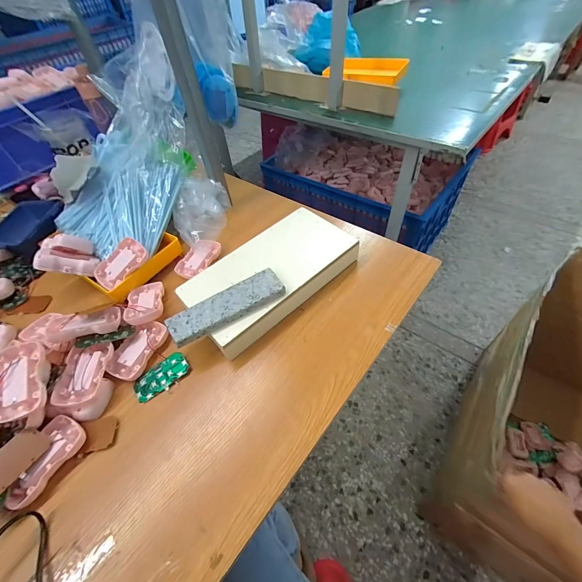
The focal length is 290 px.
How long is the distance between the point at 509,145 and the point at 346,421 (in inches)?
88.31

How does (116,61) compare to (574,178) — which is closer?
(116,61)

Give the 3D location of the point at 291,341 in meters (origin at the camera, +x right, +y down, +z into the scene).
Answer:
(0.000, 0.072, 0.417)

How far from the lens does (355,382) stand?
0.37 m

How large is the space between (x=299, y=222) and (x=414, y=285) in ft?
0.71

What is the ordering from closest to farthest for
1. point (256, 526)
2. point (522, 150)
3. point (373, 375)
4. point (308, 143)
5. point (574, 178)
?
point (256, 526), point (373, 375), point (308, 143), point (574, 178), point (522, 150)

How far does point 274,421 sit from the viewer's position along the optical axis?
352 millimetres

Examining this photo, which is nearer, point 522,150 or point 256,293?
point 256,293

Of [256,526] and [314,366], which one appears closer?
[256,526]

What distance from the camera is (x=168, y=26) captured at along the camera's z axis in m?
0.41

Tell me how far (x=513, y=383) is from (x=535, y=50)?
4.239 feet

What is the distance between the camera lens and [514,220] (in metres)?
1.61

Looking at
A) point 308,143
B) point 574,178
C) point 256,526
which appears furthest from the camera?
point 574,178

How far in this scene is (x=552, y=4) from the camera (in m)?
1.79

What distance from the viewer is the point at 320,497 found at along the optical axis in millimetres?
916

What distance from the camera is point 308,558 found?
0.73 m

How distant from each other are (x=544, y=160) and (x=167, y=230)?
2406mm

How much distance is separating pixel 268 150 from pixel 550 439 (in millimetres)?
1959

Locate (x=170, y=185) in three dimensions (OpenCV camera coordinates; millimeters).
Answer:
(-232, -202, 561)

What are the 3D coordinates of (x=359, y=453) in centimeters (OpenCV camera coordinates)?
(23.2, 55.1, 98.6)

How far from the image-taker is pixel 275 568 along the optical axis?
15.01 inches

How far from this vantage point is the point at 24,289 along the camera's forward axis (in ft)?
1.78

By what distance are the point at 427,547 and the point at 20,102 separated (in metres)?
1.58
